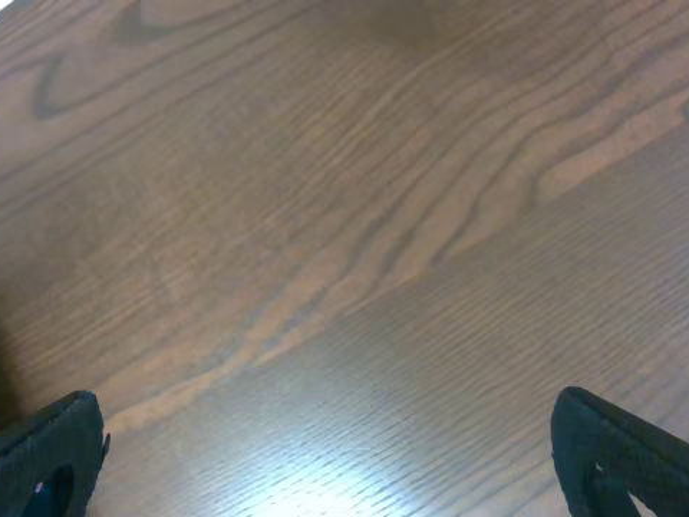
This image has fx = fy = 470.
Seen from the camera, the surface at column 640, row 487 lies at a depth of 7 cm.
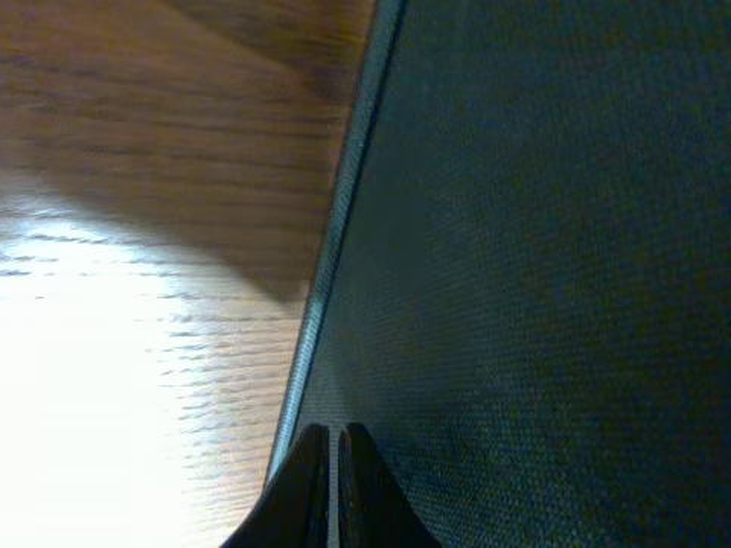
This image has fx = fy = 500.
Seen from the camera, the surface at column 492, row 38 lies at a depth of 8 cm.
